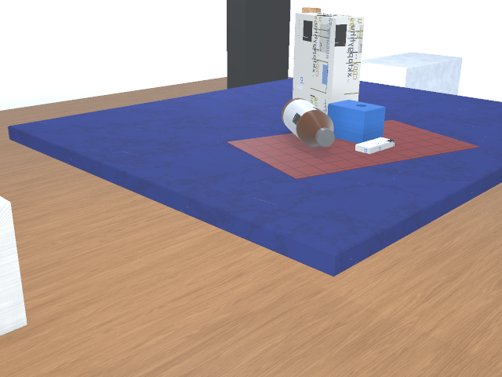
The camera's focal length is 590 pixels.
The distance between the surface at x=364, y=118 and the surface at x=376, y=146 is 2.5 inches.
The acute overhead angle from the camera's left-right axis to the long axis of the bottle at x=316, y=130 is 79°.
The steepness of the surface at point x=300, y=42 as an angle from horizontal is 90°.
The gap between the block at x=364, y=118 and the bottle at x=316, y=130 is 0.5 inches.
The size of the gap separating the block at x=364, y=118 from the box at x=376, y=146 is 0.6 inches.
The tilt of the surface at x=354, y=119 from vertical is 0°.
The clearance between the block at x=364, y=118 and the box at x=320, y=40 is 0.5 inches.
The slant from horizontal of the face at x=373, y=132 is 90°.
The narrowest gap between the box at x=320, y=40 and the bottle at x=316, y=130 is 1.2 inches.
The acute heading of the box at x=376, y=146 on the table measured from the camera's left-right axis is 43°.
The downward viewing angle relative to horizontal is 20°.
